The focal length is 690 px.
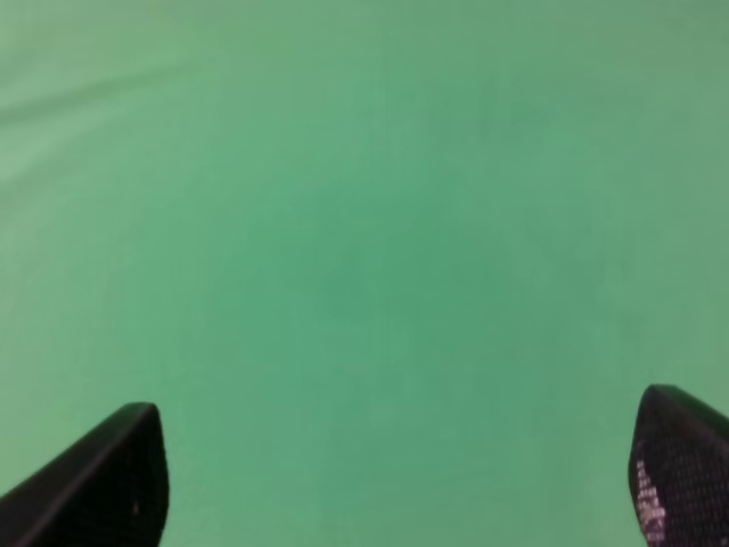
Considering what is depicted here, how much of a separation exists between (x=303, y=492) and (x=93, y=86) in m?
0.293

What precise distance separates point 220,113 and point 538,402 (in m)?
0.257

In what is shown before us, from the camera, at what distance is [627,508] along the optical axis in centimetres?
31.7

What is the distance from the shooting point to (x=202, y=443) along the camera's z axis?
1.122 ft

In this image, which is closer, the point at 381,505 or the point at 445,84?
the point at 381,505

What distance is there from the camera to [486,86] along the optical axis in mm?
430

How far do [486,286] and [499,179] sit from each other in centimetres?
6.9

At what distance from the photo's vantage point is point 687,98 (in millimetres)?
416

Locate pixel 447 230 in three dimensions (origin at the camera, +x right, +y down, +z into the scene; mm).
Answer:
(47, -22, 387)

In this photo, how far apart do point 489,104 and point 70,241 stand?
26.0cm

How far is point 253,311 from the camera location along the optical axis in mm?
373

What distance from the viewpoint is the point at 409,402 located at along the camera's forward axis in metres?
0.345

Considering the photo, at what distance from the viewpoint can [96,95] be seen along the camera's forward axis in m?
0.447

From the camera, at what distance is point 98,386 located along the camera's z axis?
1.177 feet

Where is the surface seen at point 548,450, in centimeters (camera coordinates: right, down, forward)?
(8.8, 8.6, 33.1)

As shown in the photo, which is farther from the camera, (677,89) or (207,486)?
(677,89)

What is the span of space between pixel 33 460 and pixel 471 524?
214 millimetres

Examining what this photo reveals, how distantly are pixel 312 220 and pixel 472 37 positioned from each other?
0.165m

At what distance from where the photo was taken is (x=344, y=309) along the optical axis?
0.370 metres

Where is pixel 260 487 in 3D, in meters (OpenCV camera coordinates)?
(-0.049, 0.103, 0.331)
